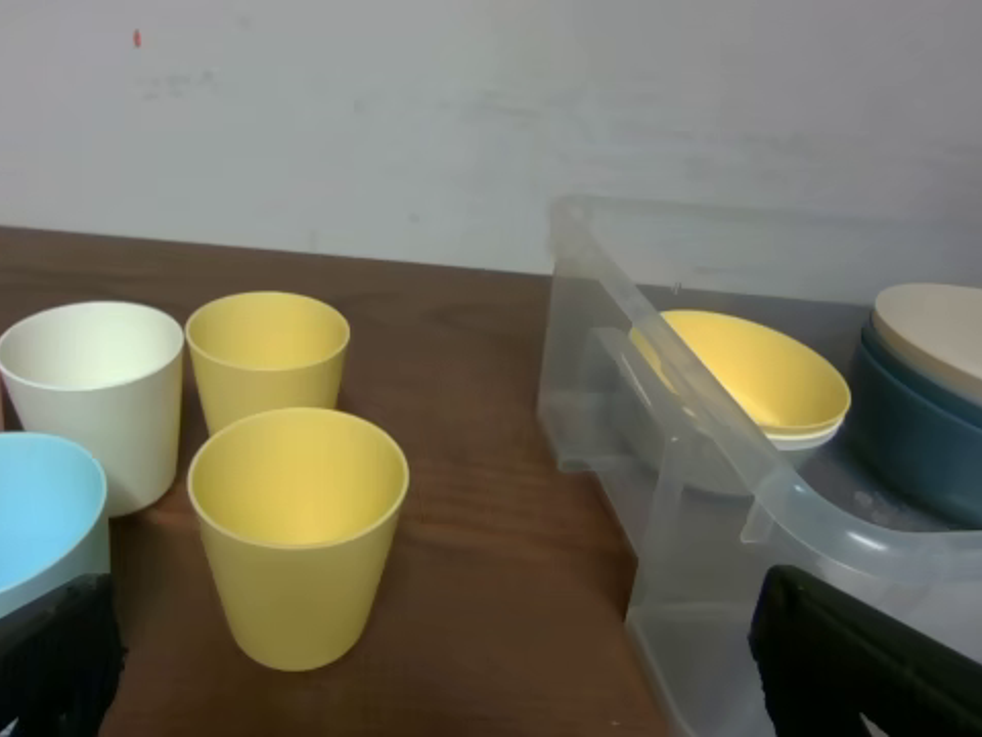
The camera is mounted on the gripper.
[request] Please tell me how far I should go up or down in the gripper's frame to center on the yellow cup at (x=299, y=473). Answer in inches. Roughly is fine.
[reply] 3 inches down
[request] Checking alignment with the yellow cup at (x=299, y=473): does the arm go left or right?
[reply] left
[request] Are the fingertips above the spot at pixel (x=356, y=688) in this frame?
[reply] yes
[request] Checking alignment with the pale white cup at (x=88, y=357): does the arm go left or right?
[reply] left
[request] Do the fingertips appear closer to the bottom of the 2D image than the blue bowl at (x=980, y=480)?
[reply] yes
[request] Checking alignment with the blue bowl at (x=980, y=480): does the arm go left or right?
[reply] right
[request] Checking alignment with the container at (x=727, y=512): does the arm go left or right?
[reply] right
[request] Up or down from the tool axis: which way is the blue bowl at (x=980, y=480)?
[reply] down
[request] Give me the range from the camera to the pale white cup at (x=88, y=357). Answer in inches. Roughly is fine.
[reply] about 13 inches
